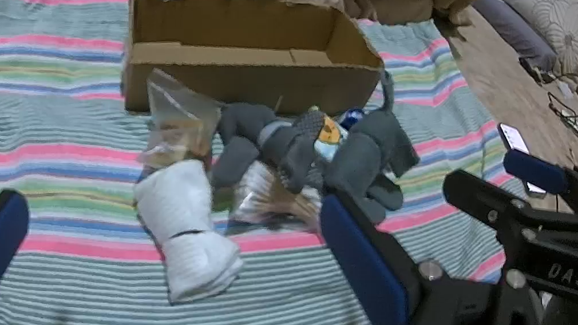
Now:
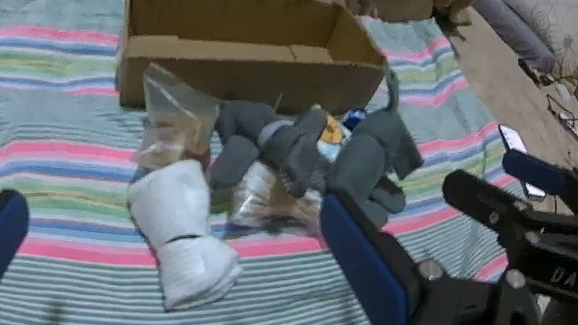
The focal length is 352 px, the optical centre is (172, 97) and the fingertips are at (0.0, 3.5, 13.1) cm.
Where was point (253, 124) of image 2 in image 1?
[253, 125]
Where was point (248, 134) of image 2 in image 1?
[248, 134]
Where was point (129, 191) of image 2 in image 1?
[134, 190]
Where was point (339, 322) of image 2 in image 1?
[338, 316]
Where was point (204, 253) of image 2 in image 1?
[206, 247]
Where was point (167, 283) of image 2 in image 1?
[172, 276]
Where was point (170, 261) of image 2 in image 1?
[174, 255]
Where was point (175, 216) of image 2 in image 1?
[179, 212]
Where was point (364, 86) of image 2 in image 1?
[361, 87]
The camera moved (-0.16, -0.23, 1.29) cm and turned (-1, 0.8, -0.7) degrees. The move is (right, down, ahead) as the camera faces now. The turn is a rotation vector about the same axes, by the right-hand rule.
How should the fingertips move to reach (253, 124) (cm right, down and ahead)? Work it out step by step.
Match in image 1: (253, 125)
Lens distortion: small
With the camera's turn undone = (253, 125) rotated by (1, -0.8, 0.7) degrees = (247, 120)
Shift in x = 247 - 253 = -6 px, too small to triangulate
Depth ≈ 26.0 cm
Right of the camera = (x - centre x) × depth / focal length = (253 - 172) × 26.0 / 352 = 6.0 cm
Down from the camera = (y - centre y) × depth / focal length = (124 - 97) × 26.0 / 352 = 2.0 cm
From the fingertips = (right, down, depth) - fingertips = (6.0, 2.0, 26.0) - (0.0, 3.5, 13.1) = (6.0, -1.5, 12.9) cm
Between the fingers? no
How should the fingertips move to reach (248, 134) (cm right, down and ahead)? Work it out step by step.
Match in image 1: (248, 134)
Lens distortion: small
With the camera's turn undone = (248, 134) rotated by (1, -0.8, 0.7) degrees = (242, 129)
Shift in x = 242 - 248 = -6 px, too small to triangulate
Depth ≈ 26.3 cm
Right of the camera = (x - centre x) × depth / focal length = (248 - 172) × 26.3 / 352 = 5.7 cm
Down from the camera = (y - centre y) × depth / focal length = (134 - 97) × 26.3 / 352 = 2.8 cm
From the fingertips = (right, down, depth) - fingertips = (5.7, 2.8, 26.3) - (0.0, 3.5, 13.1) = (5.7, -0.7, 13.2) cm
Between the fingers? no
